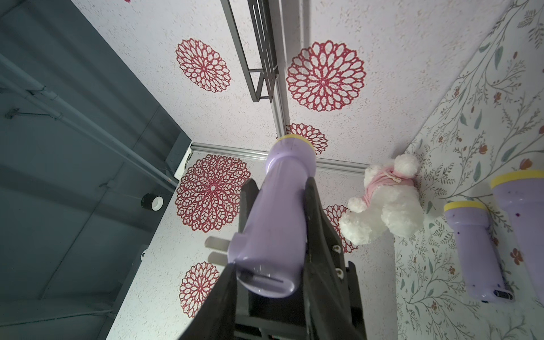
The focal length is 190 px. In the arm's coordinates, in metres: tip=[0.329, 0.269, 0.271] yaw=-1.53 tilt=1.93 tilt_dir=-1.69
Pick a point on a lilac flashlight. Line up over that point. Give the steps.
Lilac flashlight: at (279, 206)
Going straight down, the gripper lands at: (285, 280)
Gap right in the image ≈ 0.024 m (as if seen from straight overhead; perspective puts the point's pixel left of the landing spot)
Gap up in the image ≈ -0.023 m (as if seen from straight overhead; perspective puts the point's pixel above the landing spot)
Image right, in the arm's axes = (cos(yaw), sin(yaw)) = (cos(-1.53), sin(-1.53)) = (0.041, -0.999)
Image up, in the arm's axes = (-sin(yaw), cos(yaw)) = (0.999, 0.041)
Move = gap right × image right + gap up × image up = 0.024 × (0.041, -0.999) + (-0.023) × (0.999, 0.041) = (-0.022, -0.025) m
Target = tip + move = (0.329, 0.269) + (-0.022, -0.025) = (0.307, 0.244) m
Distance to move = √((-0.022)² + (-0.025)²) = 0.033 m
Lined up before moving (within 0.02 m)? 0.033 ≥ 0.02, so no
